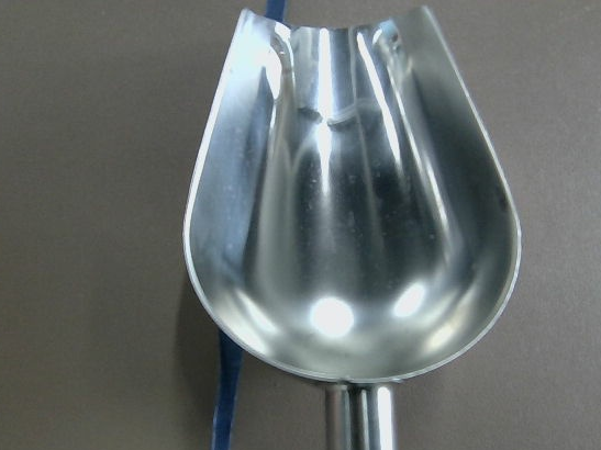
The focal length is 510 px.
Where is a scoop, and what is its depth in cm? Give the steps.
Pixel: (353, 233)
Endpoints: (188, 269), (518, 265)
Span in pixels = √((518 - 188)² + (269 - 265)²) = 330 px
Actual span ≈ 9.6 cm
Distance from the camera = focal length × actual span / span in pixels = 510 × 9.6 / 330 = 14.8 cm
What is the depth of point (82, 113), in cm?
20.4
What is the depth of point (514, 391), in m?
0.18
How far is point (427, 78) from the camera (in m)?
0.18
